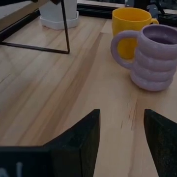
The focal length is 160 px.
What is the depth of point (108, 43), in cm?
45.5
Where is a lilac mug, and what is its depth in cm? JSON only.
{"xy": [156, 56], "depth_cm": 26.0}
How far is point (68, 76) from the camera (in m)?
0.345
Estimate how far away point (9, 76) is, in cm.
33.7
